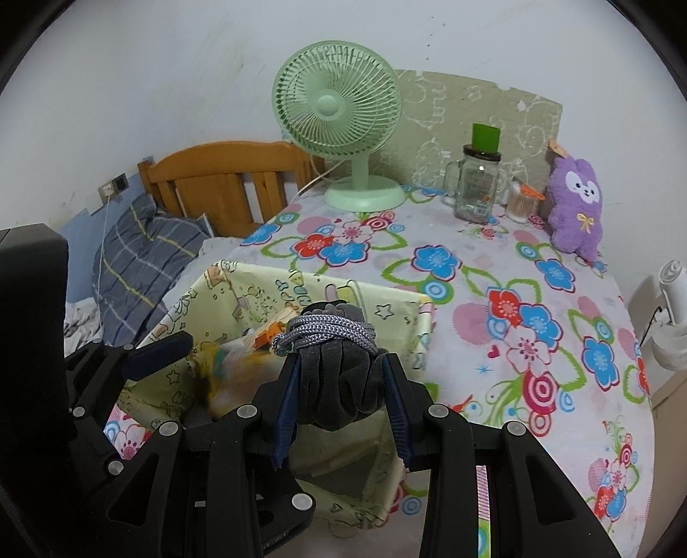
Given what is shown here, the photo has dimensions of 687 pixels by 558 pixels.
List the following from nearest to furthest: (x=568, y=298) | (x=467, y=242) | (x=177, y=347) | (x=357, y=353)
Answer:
(x=357, y=353)
(x=177, y=347)
(x=568, y=298)
(x=467, y=242)

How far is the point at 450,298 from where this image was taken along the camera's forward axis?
0.312m

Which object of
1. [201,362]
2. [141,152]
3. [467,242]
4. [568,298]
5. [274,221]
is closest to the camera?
[201,362]

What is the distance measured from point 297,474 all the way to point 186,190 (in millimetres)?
1073

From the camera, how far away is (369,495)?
0.104 m

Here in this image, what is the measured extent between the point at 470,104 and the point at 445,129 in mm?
86

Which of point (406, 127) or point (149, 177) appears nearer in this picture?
point (406, 127)

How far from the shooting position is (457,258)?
1.212ft

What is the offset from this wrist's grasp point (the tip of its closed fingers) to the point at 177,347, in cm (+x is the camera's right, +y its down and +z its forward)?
(-10.8, -0.2, 1.7)

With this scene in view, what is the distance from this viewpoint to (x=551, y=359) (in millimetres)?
228

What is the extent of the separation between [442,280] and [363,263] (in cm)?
11.4

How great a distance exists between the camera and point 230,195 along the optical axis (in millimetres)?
797

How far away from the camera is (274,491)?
0.234ft

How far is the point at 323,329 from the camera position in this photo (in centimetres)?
11.6

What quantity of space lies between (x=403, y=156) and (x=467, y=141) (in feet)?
0.523

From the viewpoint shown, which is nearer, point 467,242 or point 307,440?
point 307,440

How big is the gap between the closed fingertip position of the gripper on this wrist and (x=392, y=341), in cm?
8.1

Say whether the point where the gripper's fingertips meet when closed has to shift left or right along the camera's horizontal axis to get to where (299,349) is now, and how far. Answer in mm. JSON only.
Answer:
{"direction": "left", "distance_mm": 20}

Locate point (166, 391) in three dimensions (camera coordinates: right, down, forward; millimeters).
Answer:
(-146, 81, 175)

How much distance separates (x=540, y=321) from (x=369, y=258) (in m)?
0.259

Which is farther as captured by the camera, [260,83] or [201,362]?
[260,83]

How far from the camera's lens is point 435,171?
0.543 metres

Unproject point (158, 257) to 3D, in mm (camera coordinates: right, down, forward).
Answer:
(-618, -125, 736)

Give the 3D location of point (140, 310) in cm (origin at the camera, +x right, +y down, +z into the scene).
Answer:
(-63.4, 5.2, 66.0)

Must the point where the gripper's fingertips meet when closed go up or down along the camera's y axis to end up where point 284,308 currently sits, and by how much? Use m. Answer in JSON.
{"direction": "up", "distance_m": 0.024}

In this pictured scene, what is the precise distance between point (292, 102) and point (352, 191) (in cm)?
22.7

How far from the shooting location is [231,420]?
7.2 centimetres
